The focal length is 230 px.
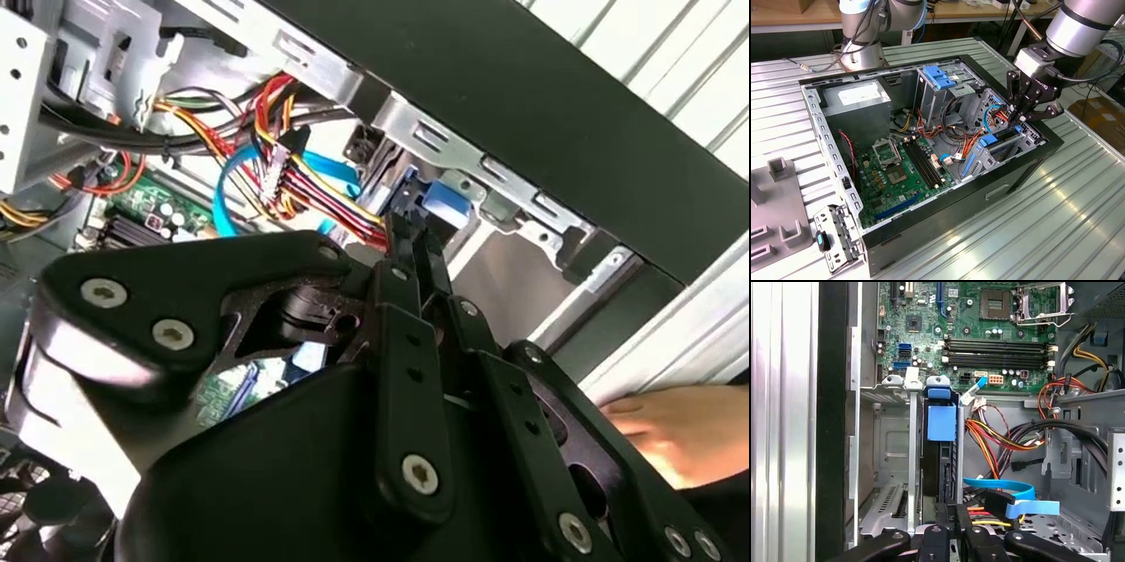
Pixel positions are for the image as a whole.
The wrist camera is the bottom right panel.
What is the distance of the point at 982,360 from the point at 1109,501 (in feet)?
0.697

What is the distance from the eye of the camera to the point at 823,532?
6.13 inches

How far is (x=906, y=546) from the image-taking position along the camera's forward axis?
9.9 centimetres

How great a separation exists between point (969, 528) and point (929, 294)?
0.304 m

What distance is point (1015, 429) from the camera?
29.2cm

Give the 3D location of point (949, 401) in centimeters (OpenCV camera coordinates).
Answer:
(0.9, -1.8, 18.1)

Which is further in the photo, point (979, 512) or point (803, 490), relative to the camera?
point (803, 490)

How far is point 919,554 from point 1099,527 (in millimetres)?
229

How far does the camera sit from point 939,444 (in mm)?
179

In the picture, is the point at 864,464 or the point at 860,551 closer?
the point at 860,551

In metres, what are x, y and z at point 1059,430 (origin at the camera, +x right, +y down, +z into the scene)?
(0.147, 0.007, 0.280)

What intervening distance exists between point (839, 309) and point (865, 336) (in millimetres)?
105

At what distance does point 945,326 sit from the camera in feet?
1.029

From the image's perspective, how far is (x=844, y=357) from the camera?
155mm

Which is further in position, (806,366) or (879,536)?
(806,366)

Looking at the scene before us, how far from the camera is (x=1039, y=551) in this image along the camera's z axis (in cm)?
9.4

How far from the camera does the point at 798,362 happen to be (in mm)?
323

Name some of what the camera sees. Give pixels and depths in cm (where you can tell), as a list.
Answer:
- disk [941, 457]: 17.9 cm
- green board [984, 334]: 31.6 cm
- flat blue cable [1023, 488]
